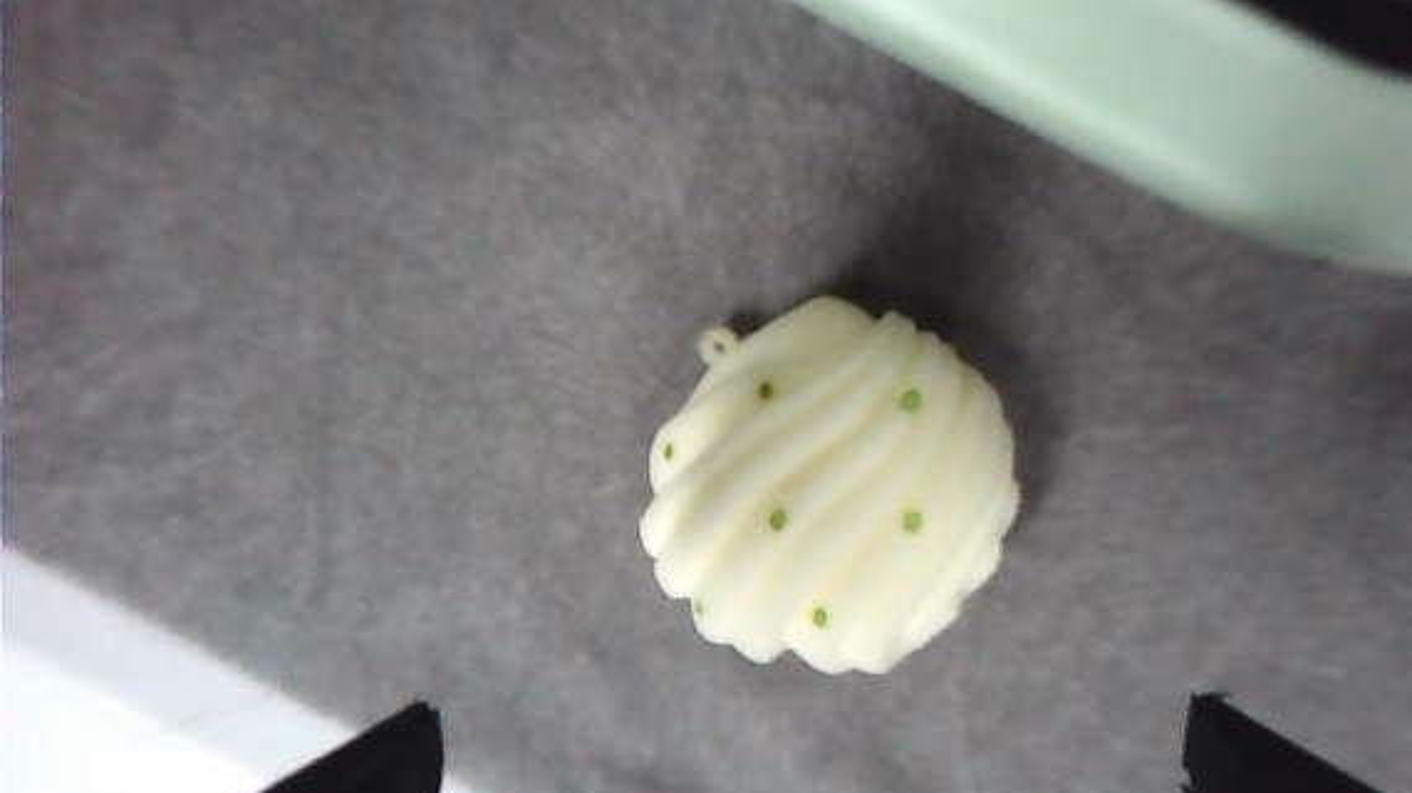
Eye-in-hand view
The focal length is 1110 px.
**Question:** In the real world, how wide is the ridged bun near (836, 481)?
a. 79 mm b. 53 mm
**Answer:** b

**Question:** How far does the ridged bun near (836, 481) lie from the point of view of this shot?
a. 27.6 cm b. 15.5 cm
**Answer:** b

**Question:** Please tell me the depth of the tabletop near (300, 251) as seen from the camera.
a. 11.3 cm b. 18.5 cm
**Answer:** b

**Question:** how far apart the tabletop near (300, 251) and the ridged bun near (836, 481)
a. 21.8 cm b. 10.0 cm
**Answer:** b

